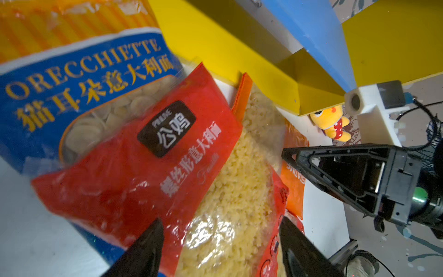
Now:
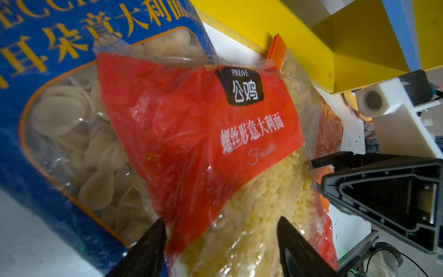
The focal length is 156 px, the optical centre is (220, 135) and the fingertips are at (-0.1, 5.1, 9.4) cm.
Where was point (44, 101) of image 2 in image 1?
[76, 128]
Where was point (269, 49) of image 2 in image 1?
[240, 84]
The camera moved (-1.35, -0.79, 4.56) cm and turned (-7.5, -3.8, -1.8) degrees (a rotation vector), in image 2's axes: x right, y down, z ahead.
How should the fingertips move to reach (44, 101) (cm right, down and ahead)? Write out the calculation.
Same point in image 1: (76, 128)
Lens distortion: small
Corrected for the turn = (76, 128) rotated by (7.5, 3.8, 1.8) degrees = (93, 104)
Disparity in x = 93 − 44 = 49 px
Pixels from centre = 93 − 220 = -127 px
Depth = (focal length × move right − pixels from centre × move ahead) / disparity = (156 × (-1.35) − (-127) × 4.56) / 49 = (-210.6 − (-579.12)) / 49 = 368.52 / 49 = 7.5 cm
Right of the camera = (x − centre x) × depth / focal length = (44 − 220) × 7.5 / 156 = -8.5 cm
Down from the camera = (y − centre y) × depth / focal length = (101 − 135) × 7.5 / 156 = -1.6 cm
From the fingertips = (right, down, depth) − fingertips = (-8.5, -1.6, 7.5) − (-0.1, 5.1, 9.4) = (-8.4, -6.7, -1.9) cm
Between the fingers? no
